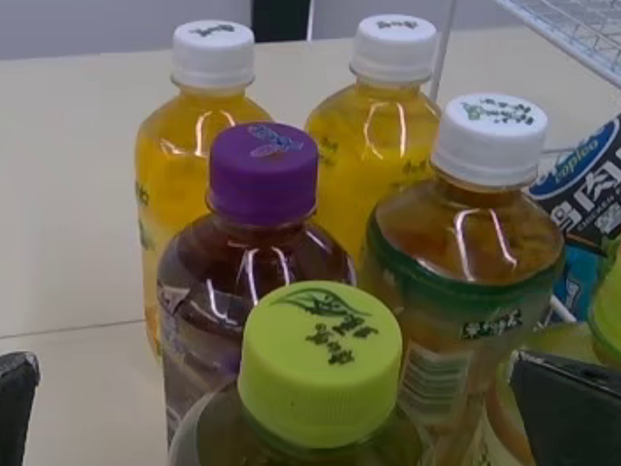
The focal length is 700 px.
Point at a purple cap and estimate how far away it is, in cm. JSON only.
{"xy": [261, 161], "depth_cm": 18.1}
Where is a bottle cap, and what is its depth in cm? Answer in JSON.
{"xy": [321, 355], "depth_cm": 12.6}
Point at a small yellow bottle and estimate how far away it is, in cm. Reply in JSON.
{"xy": [373, 131], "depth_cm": 26.3}
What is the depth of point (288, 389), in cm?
12.4
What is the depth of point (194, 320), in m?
0.201
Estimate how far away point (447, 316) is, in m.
0.211
